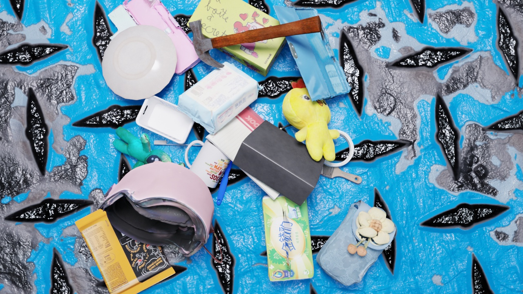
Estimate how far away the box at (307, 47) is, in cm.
87.2
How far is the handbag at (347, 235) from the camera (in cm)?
85.5
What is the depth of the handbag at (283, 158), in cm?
86.0
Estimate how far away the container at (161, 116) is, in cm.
91.0
